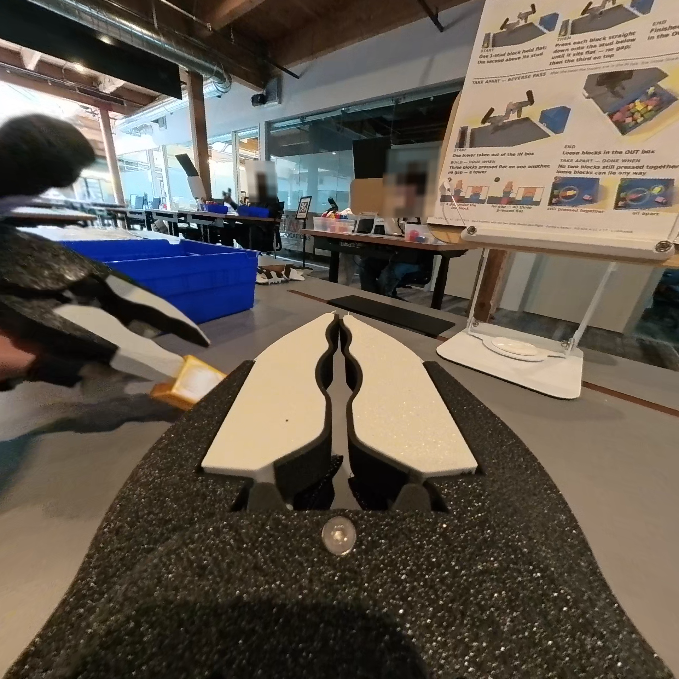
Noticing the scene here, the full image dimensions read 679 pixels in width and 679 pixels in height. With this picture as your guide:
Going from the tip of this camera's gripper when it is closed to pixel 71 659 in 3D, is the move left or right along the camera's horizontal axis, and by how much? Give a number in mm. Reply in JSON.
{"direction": "left", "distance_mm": 34}

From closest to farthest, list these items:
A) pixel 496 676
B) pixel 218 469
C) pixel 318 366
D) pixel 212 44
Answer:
pixel 496 676 < pixel 218 469 < pixel 318 366 < pixel 212 44

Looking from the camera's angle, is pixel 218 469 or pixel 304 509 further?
pixel 304 509

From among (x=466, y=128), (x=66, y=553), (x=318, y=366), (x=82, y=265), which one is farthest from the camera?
(x=466, y=128)

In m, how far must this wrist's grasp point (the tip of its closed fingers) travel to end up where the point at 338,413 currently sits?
0.14

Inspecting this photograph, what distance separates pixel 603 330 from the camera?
9.717ft

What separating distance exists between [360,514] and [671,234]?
1.493 ft

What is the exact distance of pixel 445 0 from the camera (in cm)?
303.9

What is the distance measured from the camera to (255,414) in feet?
0.25

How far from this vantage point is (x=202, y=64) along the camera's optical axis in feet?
13.04

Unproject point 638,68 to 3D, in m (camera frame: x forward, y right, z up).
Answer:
(0.318, 0.334, 0.303)

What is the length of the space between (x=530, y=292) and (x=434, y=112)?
8.973 ft

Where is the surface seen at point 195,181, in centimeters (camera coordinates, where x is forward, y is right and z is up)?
(323.2, -163.1, 179.5)

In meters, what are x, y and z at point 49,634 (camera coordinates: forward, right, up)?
(0.041, -0.042, -0.043)

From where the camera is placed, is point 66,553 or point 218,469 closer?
point 218,469

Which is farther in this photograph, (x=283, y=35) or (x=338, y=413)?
(x=283, y=35)

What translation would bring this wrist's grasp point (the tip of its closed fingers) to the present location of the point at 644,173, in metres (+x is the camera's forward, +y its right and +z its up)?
(0.174, 0.339, 0.174)

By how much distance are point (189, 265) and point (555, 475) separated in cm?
45.3

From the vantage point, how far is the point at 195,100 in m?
4.39

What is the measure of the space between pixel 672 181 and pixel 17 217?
2886 millimetres

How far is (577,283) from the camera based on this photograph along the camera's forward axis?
3.04m

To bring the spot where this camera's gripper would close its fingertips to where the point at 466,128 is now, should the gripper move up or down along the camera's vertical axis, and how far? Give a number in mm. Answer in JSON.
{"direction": "up", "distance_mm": 288}

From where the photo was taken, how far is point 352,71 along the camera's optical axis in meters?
3.99

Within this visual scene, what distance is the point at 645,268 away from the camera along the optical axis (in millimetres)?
2692

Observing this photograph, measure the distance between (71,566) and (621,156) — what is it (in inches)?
22.97

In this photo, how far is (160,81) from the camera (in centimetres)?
417.8

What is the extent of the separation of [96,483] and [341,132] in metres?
5.46
